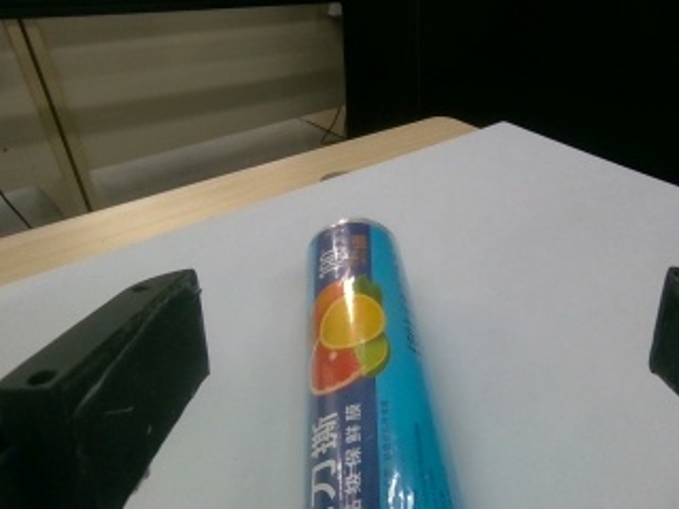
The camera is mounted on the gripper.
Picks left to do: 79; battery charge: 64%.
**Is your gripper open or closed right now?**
Your gripper is open.

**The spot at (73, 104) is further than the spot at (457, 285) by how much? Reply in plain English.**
Looks like 0.97 m.

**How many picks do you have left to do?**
79 picks

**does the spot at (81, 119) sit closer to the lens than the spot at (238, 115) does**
Yes

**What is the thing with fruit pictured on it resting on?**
It is lying on a white surface on top of the table.

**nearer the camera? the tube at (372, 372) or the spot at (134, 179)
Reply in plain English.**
The tube at (372, 372) is closer to the camera.

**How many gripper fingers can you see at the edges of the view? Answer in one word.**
Two

